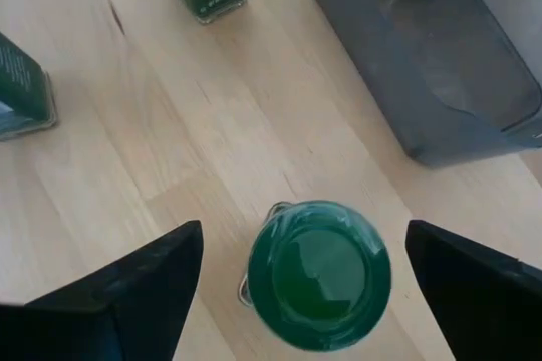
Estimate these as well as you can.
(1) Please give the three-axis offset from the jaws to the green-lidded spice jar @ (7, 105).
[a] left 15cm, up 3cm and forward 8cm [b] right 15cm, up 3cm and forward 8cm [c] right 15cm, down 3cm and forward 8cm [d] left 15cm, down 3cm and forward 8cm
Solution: [a] left 15cm, up 3cm and forward 8cm
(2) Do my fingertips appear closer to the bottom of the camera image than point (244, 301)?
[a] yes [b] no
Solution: [b] no
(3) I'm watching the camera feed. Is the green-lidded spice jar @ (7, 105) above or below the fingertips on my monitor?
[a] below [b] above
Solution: [b] above
